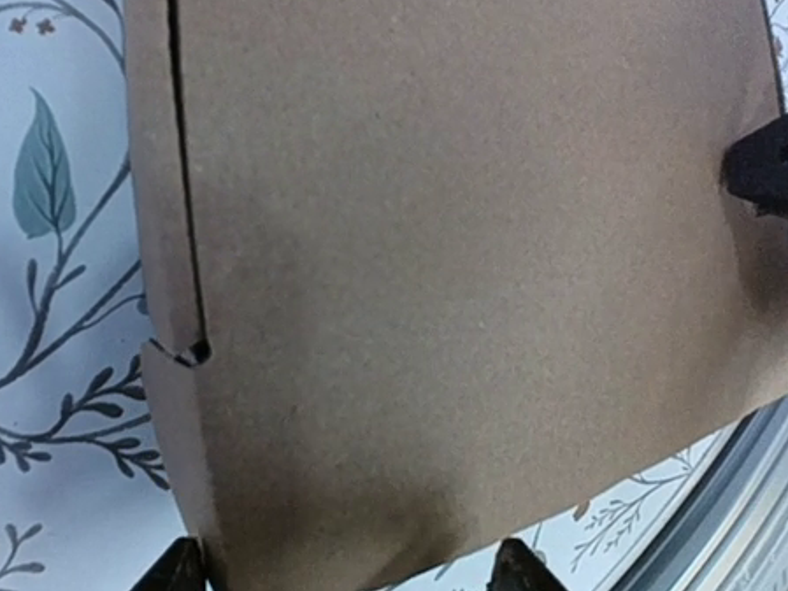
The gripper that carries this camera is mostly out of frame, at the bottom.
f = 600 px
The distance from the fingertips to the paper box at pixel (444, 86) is 8.1 centimeters.
